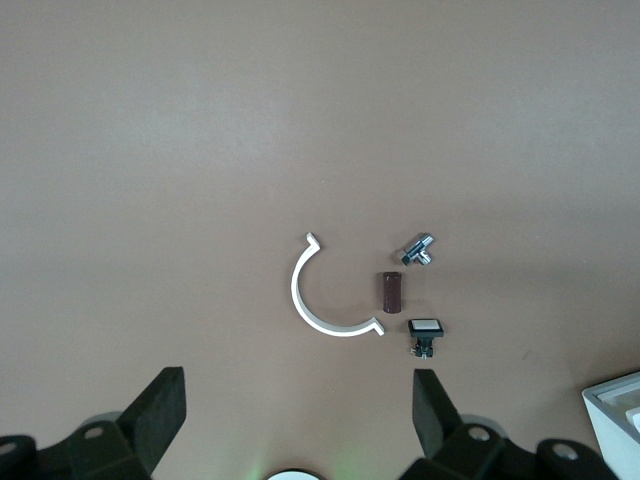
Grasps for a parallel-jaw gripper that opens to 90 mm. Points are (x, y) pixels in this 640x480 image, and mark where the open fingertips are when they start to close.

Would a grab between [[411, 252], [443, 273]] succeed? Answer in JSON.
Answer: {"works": false, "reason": "finger_hits_object"}

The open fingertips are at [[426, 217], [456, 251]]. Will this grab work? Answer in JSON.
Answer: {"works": false, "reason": "misses"}

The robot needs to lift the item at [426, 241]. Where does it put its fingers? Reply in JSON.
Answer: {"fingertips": [[407, 239], [431, 265]]}

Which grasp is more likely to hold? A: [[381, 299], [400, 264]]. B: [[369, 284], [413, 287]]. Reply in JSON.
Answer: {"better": "B", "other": "finger_hits_object"}

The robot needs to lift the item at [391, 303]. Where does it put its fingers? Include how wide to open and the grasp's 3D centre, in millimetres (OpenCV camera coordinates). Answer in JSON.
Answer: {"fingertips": [[376, 290], [405, 290]], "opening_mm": 45, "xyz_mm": [109, 74, 621]}

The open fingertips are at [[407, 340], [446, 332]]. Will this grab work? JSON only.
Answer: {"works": true}

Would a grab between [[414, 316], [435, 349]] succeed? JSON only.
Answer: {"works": false, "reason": "slips"}

